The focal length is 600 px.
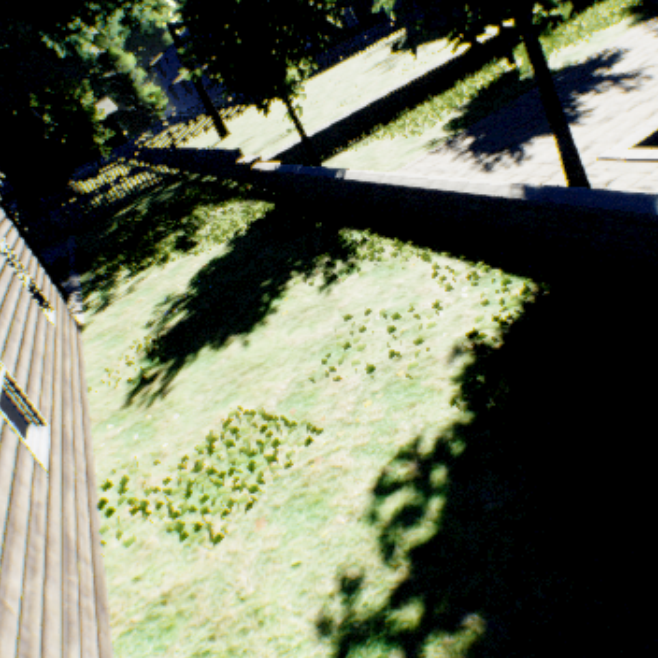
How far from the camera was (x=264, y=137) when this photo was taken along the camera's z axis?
27.0m

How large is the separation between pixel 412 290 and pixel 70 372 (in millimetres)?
5410

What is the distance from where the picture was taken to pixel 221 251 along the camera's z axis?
1354 cm

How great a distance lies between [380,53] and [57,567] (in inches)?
1566

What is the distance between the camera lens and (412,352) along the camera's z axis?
21.9ft

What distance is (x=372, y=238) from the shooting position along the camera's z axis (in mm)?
10085

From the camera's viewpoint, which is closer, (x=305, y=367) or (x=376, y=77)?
(x=305, y=367)

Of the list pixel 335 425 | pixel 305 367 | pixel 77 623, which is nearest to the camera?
pixel 77 623

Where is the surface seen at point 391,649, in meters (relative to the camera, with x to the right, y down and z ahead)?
(0.40, 1.96, 4.06)

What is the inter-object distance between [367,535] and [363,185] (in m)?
7.12

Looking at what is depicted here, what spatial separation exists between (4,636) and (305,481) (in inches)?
103

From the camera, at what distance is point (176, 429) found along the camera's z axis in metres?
7.61

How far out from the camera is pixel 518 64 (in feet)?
54.9

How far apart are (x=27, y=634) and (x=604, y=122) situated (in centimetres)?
1037

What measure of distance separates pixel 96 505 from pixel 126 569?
47.8 inches

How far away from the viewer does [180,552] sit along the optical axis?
572cm

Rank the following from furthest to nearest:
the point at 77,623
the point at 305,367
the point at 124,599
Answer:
1. the point at 305,367
2. the point at 124,599
3. the point at 77,623

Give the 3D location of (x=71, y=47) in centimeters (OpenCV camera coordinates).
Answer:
(-3089, -3391, 6808)

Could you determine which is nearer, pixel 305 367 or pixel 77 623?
pixel 77 623

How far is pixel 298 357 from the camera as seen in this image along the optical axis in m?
7.74

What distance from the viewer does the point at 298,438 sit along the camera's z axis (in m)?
6.33

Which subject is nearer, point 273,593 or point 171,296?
point 273,593

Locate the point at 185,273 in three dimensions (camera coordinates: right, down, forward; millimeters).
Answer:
(-3158, -1289, 13248)
